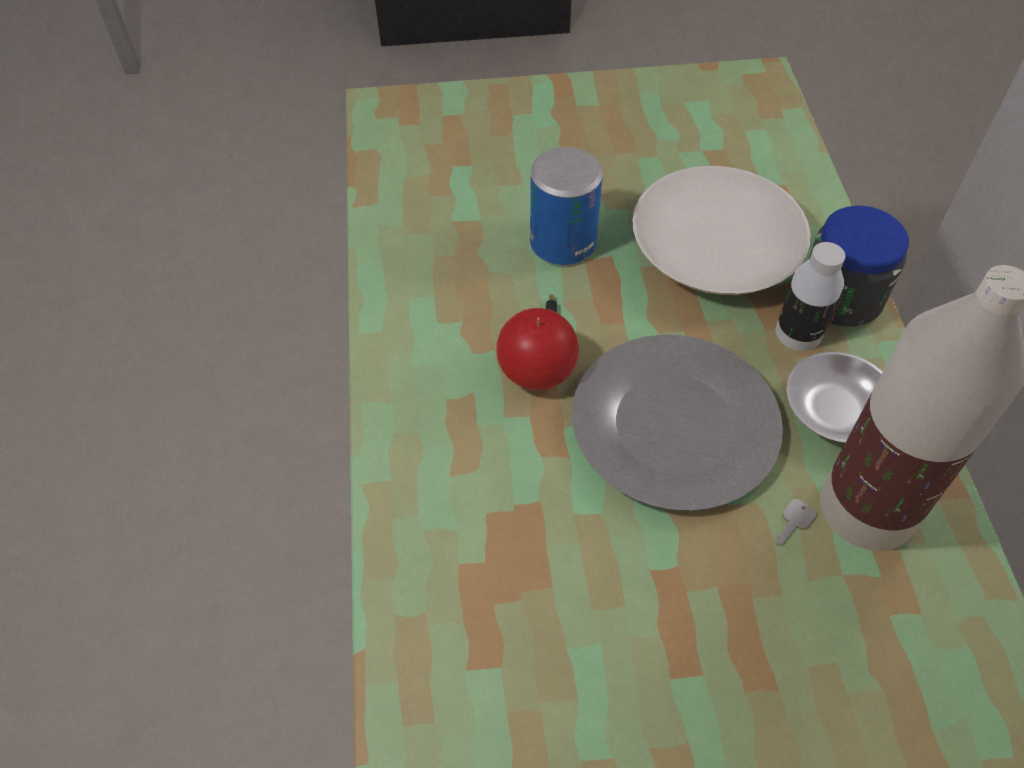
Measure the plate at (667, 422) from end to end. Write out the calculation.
True size ≈ 20.0 cm
Edges: (572, 422), (781, 422)
Size in the image = 781 − 572 = 209 px
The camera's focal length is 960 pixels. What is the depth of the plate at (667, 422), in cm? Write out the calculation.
Depth = focal length × true size / size in the image = 960 × 20.0 / 209 = 91.9 cm
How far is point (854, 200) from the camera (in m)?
2.270
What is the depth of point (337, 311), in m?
2.085
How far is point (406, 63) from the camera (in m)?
2.580
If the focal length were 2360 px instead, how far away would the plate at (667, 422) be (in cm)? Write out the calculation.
Depth = focal length × true size / size in the image = 2360 × 20.0 / 209 = 225.8 cm
